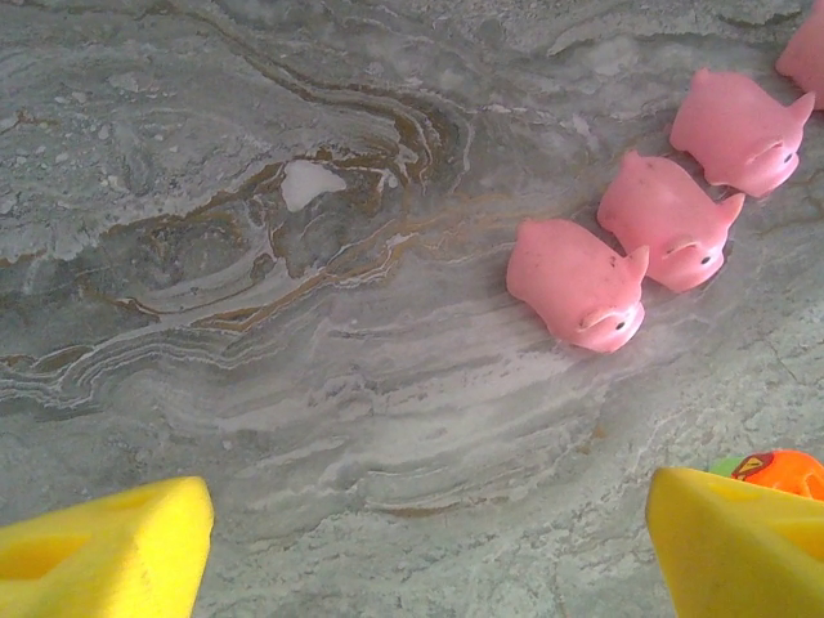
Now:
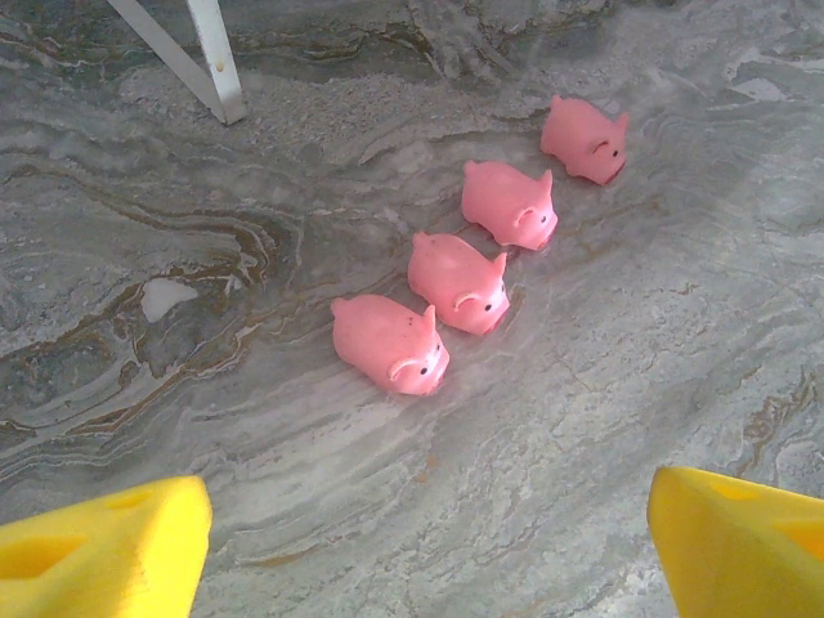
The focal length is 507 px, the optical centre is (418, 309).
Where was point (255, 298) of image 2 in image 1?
[412, 201]
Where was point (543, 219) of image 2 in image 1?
[787, 158]
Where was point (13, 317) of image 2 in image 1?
[141, 180]
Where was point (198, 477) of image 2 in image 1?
[332, 401]
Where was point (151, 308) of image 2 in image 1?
[292, 194]
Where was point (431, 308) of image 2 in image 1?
[645, 250]
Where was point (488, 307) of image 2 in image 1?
[706, 259]
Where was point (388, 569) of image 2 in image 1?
[535, 546]
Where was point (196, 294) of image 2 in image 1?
[344, 185]
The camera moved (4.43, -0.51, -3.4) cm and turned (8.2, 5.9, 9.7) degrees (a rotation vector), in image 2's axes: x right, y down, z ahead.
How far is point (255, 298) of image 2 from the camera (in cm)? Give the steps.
Same point in image 1: (412, 201)
Lens distortion: small
Corrected for the turn = (412, 201) rotated by (-8.2, -5.9, -9.7) degrees = (348, 281)
Disparity in x = 348 - 255 = 93 px
Pixels from centre = 348 - 418 = -70 px
Depth = (focal length * move right - pixels from centre * move ahead) / disparity = (507 * 4.43 - (-70) * (-3.4)) / 93 = (2246.01 - 238) / 93 = 2008.01 / 93 = 21.6 cm
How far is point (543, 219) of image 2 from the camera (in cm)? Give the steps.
Same point in image 1: (787, 158)
Lens distortion: small
Corrected for the turn = (787, 158) rotated by (-8.2, -5.9, -9.7) degrees = (680, 191)
Disparity in x = 680 - 543 = 137 px
Pixels from centre = 680 - 418 = 262 px
Depth = (focal length * move right - pixels from centre * move ahead) / disparity = (507 * 4.43 - 262 * (-3.4)) / 137 = (2246.01 - (-890.8)) / 137 = 3136.81 / 137 = 22.9 cm
